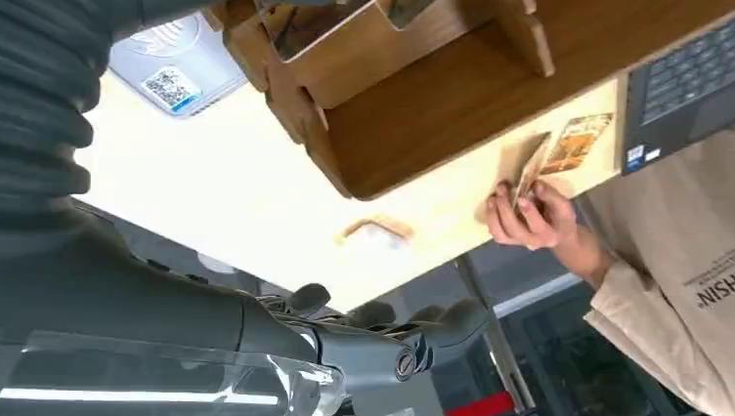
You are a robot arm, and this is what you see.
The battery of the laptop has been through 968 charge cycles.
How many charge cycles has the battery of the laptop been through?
968 charge cycles
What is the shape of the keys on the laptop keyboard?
The keys on the laptop keyboard are roughly rectangular.
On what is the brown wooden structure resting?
The brown wooden structure is resting on the table.
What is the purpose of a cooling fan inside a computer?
A cooling fan moves air through the computer to carry heat away from its components.
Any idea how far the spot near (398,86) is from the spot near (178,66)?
12.0 cm
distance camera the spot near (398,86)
21.4 cm
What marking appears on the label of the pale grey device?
A QR code
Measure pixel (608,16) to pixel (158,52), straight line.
21.6 cm
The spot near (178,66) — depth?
22.9 cm
